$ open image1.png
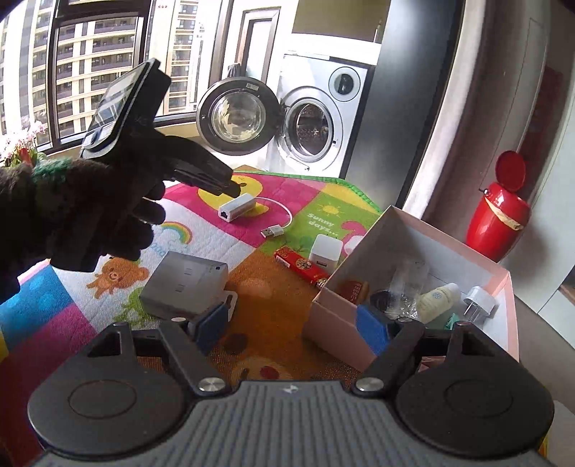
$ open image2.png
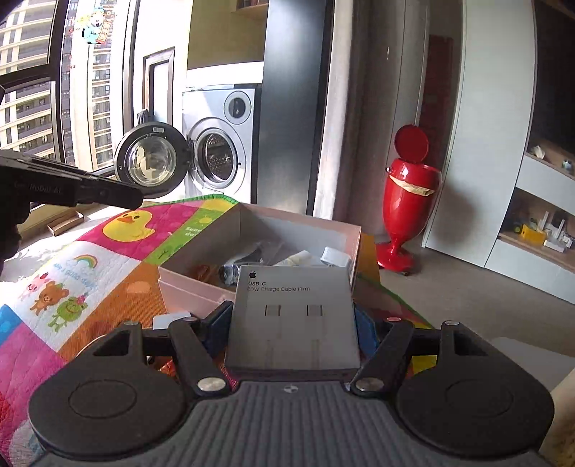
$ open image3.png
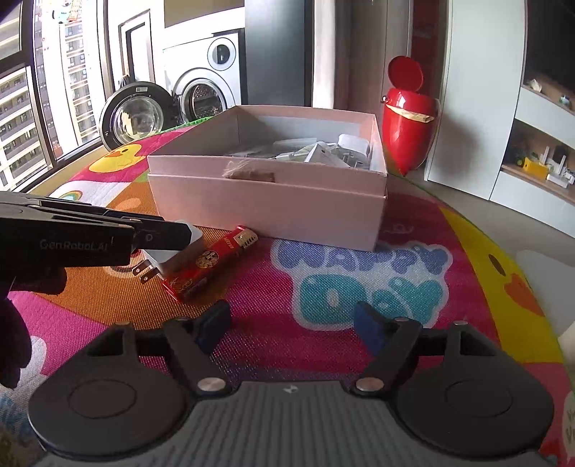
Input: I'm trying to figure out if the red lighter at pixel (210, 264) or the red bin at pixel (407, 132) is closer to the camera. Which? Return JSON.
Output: {"answer": "red lighter"}
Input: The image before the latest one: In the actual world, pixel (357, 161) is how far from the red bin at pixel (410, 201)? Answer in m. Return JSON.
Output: {"answer_m": 0.409}
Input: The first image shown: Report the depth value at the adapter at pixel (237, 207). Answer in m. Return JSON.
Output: {"answer_m": 0.362}
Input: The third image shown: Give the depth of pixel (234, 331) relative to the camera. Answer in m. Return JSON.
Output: {"answer_m": 0.154}
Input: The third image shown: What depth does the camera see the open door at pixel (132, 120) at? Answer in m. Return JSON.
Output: {"answer_m": 1.318}
